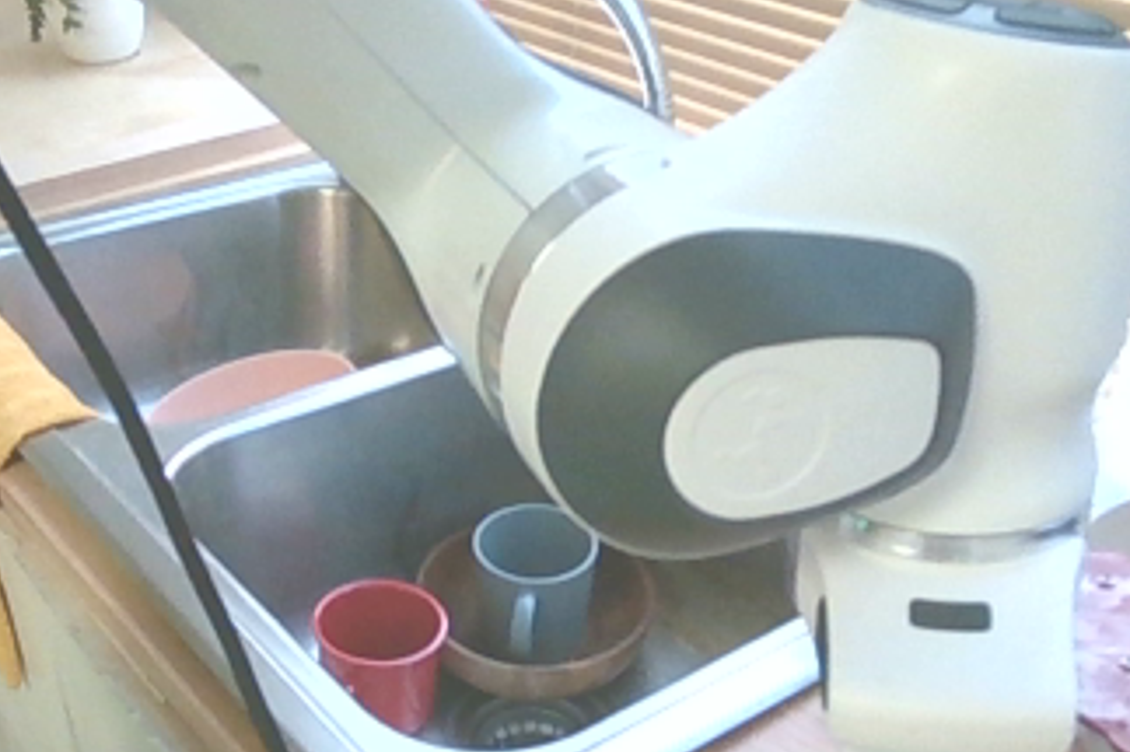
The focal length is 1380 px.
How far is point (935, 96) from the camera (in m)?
0.32
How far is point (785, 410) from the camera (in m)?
0.32
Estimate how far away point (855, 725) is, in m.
0.36
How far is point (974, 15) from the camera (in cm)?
31.8
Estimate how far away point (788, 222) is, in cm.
31.4
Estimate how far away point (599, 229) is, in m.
0.32
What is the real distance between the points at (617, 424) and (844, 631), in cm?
10.2
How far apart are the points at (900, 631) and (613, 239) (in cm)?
13.5
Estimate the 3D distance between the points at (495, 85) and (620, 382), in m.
0.13
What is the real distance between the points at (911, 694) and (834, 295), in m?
0.11
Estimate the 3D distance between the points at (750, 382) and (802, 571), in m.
0.11
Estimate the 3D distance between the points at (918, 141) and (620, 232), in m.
0.07
